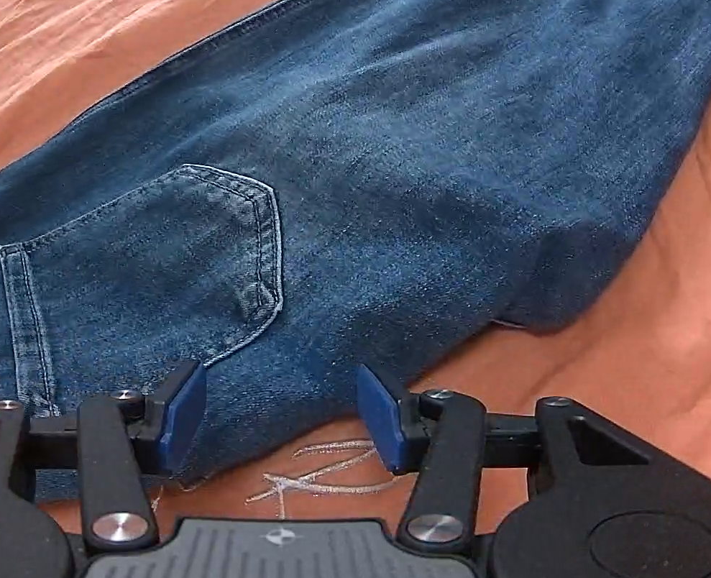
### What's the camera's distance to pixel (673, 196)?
Roughly 21.4 cm

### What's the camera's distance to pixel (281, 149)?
Roughly 25.1 cm

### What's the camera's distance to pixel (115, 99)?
Roughly 30.1 cm

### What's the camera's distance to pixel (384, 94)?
Roughly 25.9 cm

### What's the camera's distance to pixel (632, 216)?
Roughly 19.0 cm

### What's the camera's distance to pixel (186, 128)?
Roughly 29.1 cm

